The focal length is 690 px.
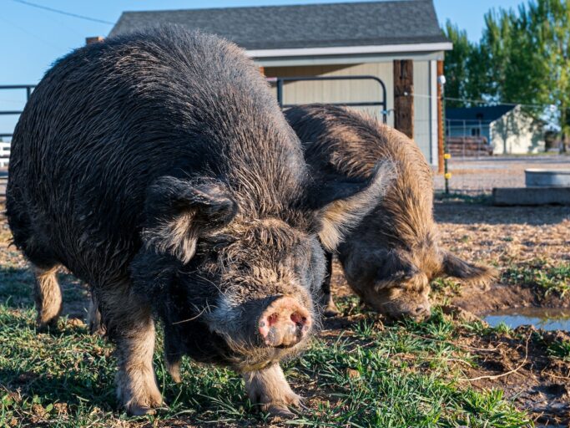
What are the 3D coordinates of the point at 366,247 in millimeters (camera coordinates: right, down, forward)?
(588, 243, 4919)

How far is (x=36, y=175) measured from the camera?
12.7ft

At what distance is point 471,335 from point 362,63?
57.9 feet

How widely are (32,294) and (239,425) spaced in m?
3.32

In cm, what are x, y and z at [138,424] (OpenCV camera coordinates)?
(-68, 97, 317)

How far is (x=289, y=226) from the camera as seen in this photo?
2.82 meters

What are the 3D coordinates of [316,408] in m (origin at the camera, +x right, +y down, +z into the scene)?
(0.15, 0.94, 3.33)

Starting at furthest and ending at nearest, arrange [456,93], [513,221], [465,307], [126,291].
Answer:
[456,93] > [513,221] > [465,307] > [126,291]

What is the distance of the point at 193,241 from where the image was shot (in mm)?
2718

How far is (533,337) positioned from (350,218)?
1.97m

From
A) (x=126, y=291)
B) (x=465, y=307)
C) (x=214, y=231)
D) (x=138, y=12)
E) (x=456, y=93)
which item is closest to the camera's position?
(x=214, y=231)

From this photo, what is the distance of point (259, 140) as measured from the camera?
3019 millimetres

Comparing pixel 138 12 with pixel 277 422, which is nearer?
pixel 277 422

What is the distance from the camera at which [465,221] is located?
9.25 meters

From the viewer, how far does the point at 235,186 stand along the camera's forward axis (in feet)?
9.19

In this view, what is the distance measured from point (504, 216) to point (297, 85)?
12.5 metres

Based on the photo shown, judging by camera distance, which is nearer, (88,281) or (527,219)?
(88,281)

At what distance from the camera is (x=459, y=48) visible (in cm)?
5775

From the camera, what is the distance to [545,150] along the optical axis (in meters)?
55.3

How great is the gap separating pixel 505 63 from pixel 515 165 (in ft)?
97.0

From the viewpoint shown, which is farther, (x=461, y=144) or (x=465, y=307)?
(x=461, y=144)

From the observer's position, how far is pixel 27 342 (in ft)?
14.2

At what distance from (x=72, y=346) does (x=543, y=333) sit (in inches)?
116
